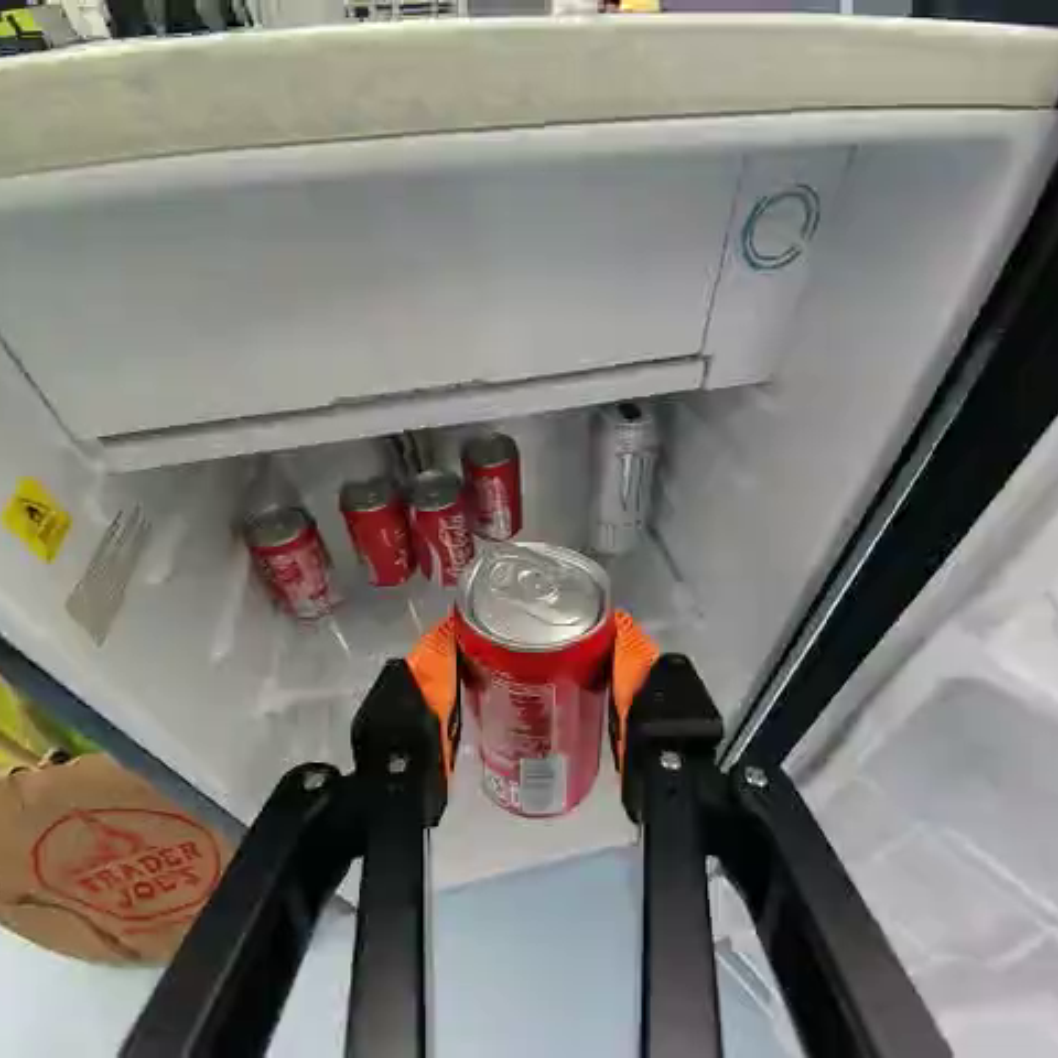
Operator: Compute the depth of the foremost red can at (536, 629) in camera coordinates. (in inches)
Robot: 6.6 inches
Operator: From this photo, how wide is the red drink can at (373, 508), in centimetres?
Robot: 4.9 centimetres
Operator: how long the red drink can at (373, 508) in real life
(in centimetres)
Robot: 10.0 centimetres
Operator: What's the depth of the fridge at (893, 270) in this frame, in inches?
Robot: 8.9 inches
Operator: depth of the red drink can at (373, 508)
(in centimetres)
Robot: 45.5 centimetres
